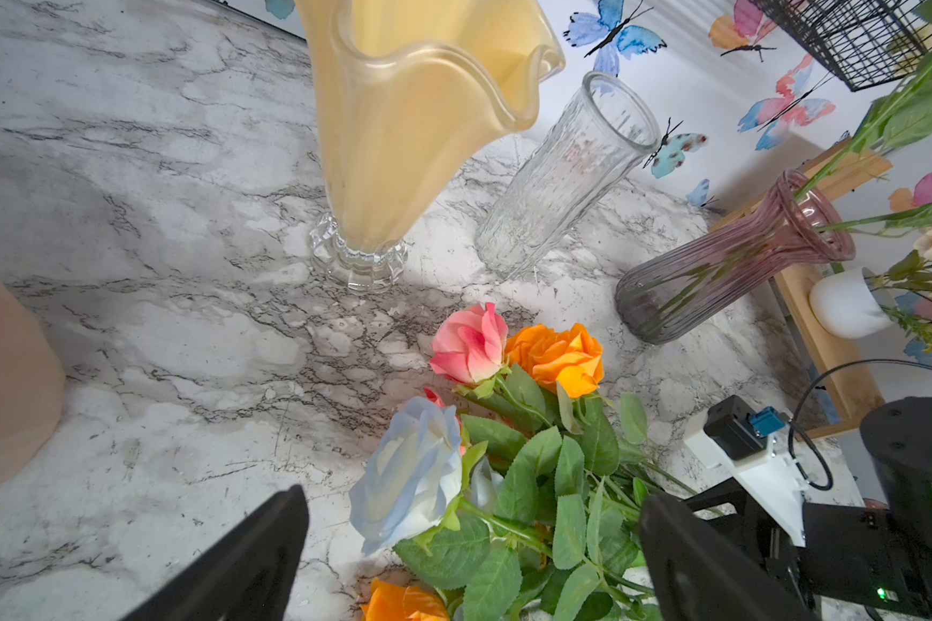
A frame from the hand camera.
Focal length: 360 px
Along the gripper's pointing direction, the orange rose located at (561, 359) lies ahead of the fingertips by 6.8 inches.
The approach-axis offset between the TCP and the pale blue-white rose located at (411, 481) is 2.4 inches.
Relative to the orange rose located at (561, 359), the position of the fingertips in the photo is lower.
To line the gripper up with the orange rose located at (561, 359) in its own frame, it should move 2.8 inches right and 2.9 inches down.
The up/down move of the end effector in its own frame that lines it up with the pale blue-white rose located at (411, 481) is 2.5 inches down.
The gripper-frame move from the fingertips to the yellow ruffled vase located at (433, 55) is 0.6 inches left, 4.2 inches up and 4.2 inches forward.
